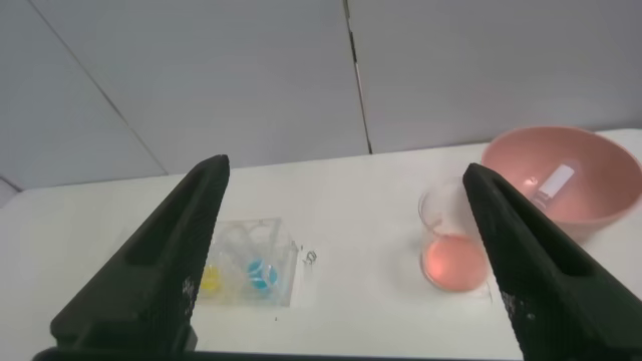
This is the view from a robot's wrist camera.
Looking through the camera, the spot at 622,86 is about 0.421 m away.
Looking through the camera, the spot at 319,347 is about 0.357 m away.
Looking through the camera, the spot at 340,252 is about 0.432 m away.
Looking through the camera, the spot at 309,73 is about 0.450 m away.
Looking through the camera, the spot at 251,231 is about 0.403 m away.
